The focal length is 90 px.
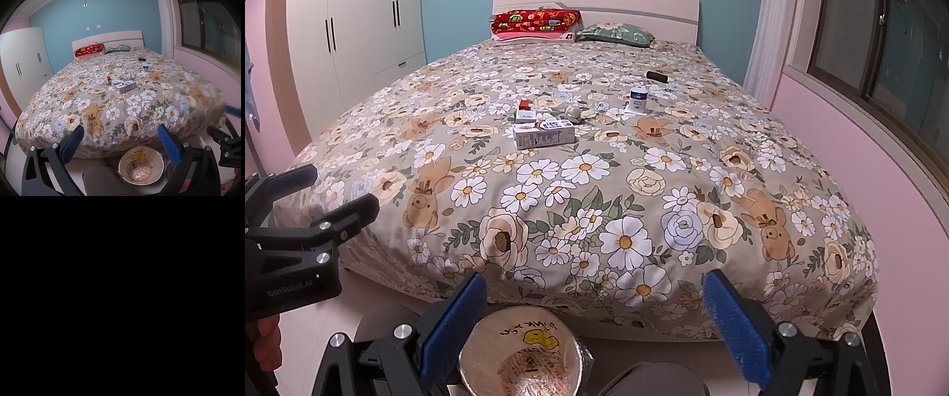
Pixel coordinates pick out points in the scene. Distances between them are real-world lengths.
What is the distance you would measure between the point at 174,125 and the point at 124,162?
0.39 meters

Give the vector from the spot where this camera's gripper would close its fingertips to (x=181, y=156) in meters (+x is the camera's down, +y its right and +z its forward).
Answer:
(0.016, 0.054, -0.072)

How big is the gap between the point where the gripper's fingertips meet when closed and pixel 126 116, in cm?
24.6

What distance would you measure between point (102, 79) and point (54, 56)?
7.884 feet

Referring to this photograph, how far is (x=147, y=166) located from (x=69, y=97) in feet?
2.54

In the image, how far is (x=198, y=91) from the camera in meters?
0.43

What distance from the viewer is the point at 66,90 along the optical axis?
63.9 cm

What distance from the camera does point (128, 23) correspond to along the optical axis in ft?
5.58

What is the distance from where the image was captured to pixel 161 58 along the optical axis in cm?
104.9

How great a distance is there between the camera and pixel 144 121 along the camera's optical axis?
14.33 inches

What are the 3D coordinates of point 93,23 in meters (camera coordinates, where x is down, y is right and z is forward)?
(-1.868, -0.685, 1.607)

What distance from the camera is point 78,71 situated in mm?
1040

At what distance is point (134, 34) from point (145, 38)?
31.1 centimetres

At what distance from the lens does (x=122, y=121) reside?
0.36 metres

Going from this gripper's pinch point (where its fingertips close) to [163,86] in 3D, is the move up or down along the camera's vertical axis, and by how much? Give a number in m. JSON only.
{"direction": "up", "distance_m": 0.116}

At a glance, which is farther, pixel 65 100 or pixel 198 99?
pixel 65 100

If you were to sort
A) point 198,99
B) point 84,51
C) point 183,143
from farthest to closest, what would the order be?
1. point 84,51
2. point 198,99
3. point 183,143

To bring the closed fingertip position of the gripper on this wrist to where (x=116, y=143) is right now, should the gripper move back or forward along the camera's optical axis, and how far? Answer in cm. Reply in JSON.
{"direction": "forward", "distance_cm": 22.1}

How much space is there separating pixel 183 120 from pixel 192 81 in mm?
392

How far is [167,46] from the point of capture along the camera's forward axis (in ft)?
5.69

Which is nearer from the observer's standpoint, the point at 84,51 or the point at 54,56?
the point at 84,51

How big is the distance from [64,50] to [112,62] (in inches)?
72.61

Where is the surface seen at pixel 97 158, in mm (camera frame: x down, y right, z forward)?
(525, -215, 693)

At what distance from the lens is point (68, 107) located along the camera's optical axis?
455 millimetres

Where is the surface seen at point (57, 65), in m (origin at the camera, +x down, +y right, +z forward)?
(-1.019, -1.873, 2.069)

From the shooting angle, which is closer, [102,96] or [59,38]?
[102,96]

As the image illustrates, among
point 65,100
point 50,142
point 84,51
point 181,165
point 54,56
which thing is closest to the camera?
point 181,165
